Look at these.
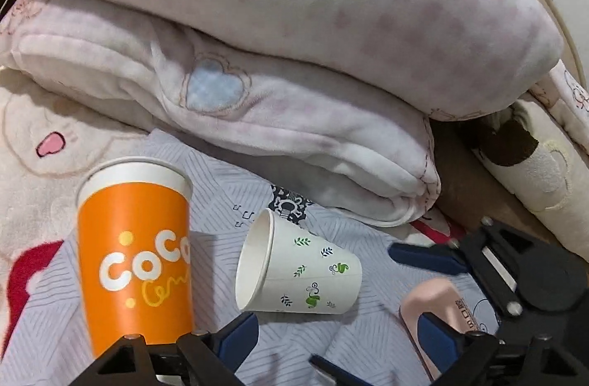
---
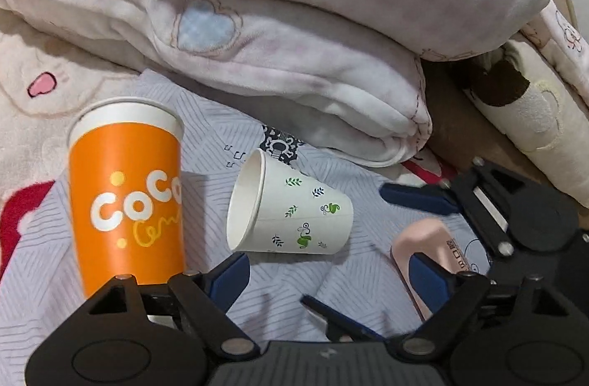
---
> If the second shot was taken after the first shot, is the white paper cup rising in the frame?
yes
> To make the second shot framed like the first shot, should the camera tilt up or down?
up
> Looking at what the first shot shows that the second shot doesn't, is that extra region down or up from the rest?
up
